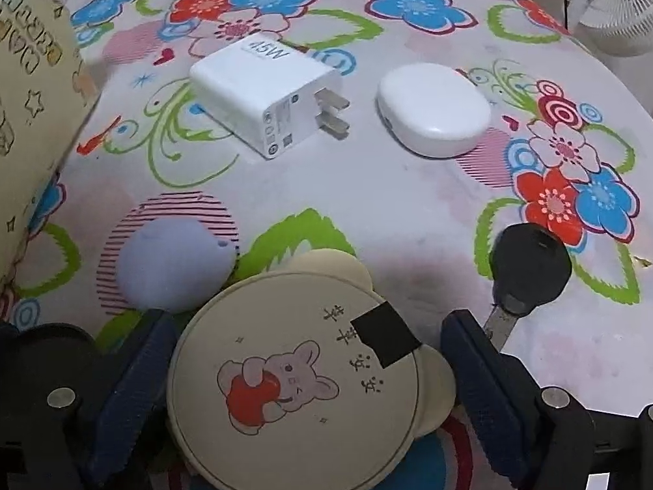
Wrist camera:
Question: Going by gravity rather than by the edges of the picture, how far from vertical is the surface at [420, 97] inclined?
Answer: approximately 86°

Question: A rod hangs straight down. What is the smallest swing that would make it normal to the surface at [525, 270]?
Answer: approximately 8°

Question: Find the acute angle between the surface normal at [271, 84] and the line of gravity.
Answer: approximately 1°

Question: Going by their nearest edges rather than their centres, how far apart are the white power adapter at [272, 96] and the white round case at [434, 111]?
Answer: approximately 1.4 cm

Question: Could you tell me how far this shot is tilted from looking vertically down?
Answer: approximately 32°

